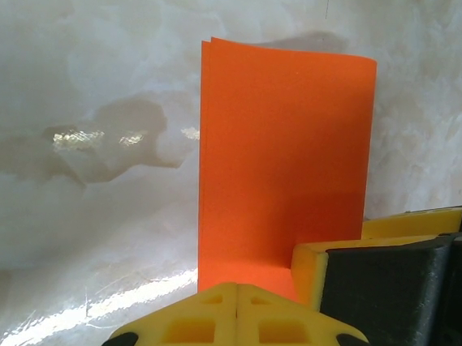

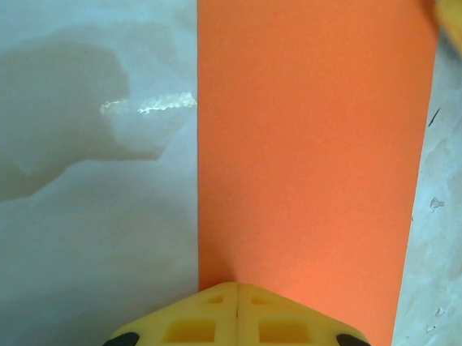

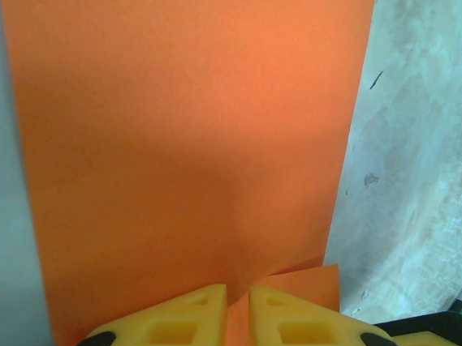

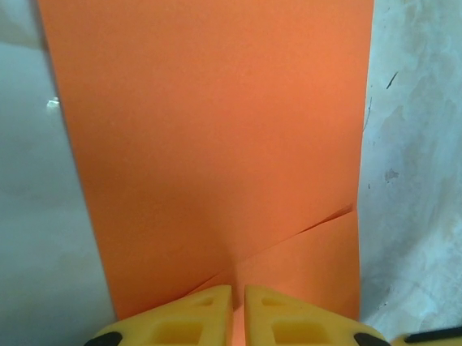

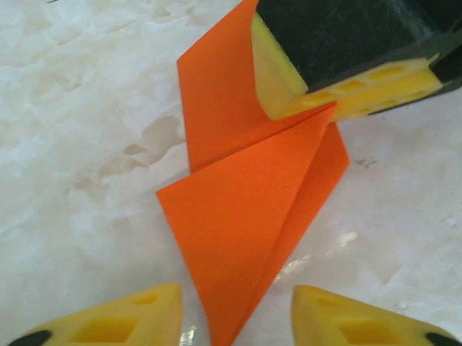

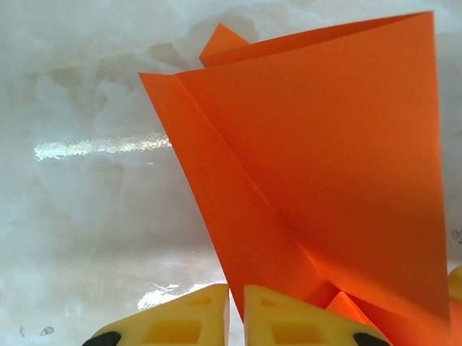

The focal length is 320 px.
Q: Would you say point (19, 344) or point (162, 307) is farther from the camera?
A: Of point (19, 344) and point (162, 307), the one with the larger depth is point (19, 344).
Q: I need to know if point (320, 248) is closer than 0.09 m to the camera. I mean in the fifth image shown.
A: No
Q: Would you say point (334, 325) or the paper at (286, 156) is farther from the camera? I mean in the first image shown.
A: When point (334, 325) and the paper at (286, 156) are compared by camera distance, the farther is the paper at (286, 156).
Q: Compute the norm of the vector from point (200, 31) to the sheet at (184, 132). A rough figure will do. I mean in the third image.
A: The straight-line distance between point (200, 31) and the sheet at (184, 132) is 0.02 m.
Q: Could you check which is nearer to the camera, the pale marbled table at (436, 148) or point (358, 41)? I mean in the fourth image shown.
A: Between the pale marbled table at (436, 148) and point (358, 41), the one more in the foreground is point (358, 41).
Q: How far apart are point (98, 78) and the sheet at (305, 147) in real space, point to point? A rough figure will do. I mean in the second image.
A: The Euclidean distance from point (98, 78) to the sheet at (305, 147) measures 0.06 m.
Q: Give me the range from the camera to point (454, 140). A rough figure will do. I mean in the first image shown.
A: The z-distance from the camera to point (454, 140) is 0.27 m.
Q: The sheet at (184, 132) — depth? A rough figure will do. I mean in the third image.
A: In camera coordinates, the sheet at (184, 132) has a depth of 0.07 m.
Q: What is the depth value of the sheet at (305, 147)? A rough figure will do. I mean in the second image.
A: The camera sees the sheet at (305, 147) at a depth of 0.10 m.
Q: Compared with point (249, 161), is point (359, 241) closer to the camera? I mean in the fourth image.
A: No
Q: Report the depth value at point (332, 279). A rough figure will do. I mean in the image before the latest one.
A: Relative to the camera, point (332, 279) sits at a depth of 0.17 m.
